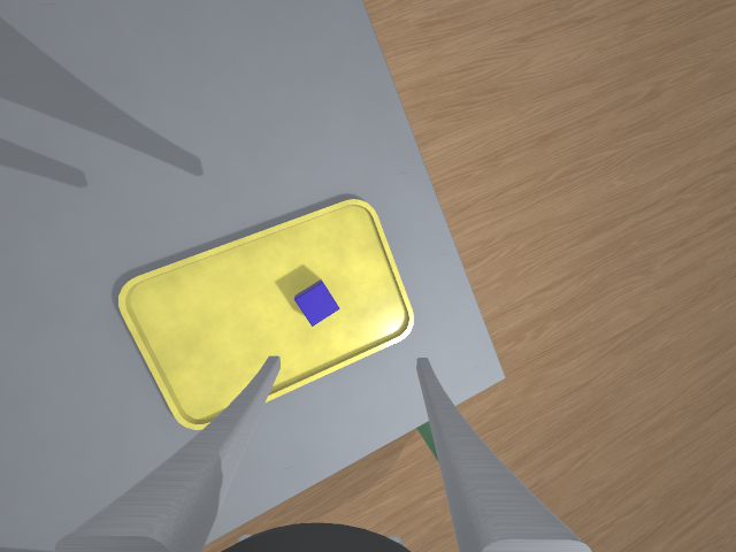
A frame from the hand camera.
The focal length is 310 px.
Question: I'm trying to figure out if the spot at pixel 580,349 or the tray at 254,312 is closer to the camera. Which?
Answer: The tray at 254,312.

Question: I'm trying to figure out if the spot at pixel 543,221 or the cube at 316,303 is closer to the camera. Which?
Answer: The cube at 316,303.

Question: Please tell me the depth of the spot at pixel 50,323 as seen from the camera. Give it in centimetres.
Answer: About 33.6 centimetres from the camera.

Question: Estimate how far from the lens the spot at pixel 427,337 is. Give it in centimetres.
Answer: It's roughly 42.7 centimetres from the lens.

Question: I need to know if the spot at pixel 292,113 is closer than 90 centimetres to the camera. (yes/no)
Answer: Yes.

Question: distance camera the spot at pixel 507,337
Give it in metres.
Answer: Depth: 1.232 metres.

